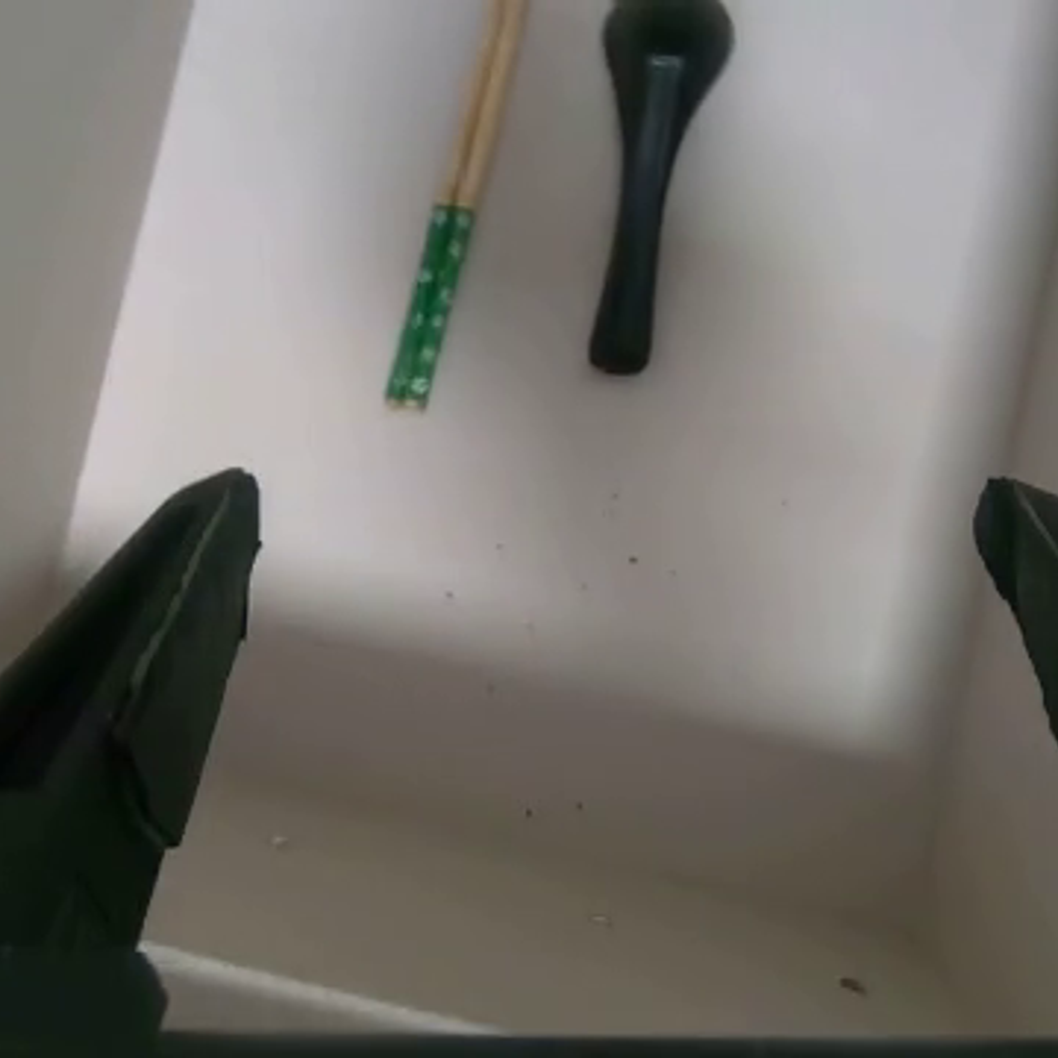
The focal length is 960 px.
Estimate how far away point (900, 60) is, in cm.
34.3
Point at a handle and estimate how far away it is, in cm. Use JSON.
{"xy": [627, 304], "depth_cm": 33.9}
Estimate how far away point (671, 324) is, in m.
0.349
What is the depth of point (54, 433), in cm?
33.6
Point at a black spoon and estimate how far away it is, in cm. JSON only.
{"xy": [659, 74], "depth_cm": 33.1}
